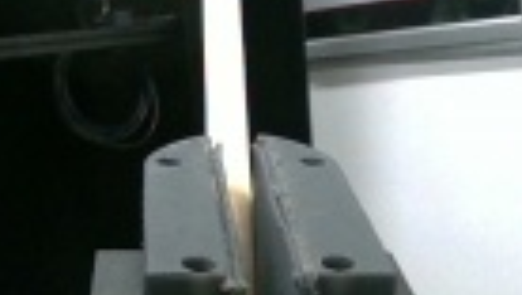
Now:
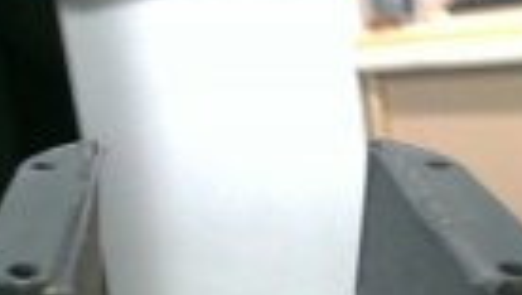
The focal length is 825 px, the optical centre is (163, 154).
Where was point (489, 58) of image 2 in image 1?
out of view
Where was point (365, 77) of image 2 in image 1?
out of view
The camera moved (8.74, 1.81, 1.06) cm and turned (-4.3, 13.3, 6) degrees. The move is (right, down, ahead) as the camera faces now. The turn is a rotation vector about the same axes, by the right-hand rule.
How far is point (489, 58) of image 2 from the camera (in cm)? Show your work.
Same point in image 1: out of view, so can't triangulate
Depth ≈ 141.9 cm
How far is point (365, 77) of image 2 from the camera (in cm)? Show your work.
Same point in image 1: out of view, so can't triangulate
Depth ≈ 157.5 cm
